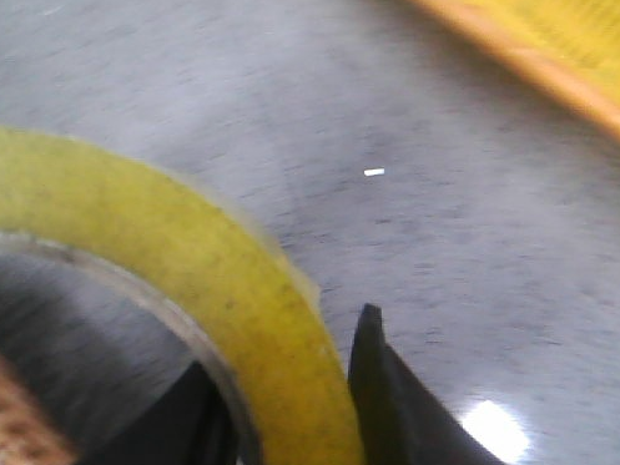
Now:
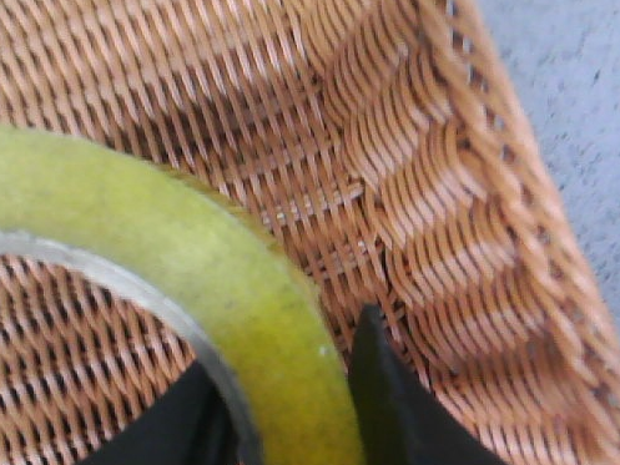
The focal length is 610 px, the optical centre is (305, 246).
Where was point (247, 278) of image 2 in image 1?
moved
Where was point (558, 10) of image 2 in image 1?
hidden
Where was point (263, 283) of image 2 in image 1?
moved
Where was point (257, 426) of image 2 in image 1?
moved
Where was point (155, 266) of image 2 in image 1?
moved
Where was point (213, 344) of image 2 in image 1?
moved
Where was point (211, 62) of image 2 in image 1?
out of view
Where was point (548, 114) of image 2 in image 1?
hidden
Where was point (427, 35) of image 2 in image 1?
out of view
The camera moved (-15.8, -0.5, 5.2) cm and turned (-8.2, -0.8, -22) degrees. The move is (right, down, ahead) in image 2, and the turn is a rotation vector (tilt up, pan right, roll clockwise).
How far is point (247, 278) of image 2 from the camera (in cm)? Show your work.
Same point in image 1: it moved, so can't triangulate
Estimated depth ≈ 8.9 cm
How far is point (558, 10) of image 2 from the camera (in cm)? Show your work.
Same point in image 1: hidden, so can't triangulate
Estimated depth ≈ 22.8 cm
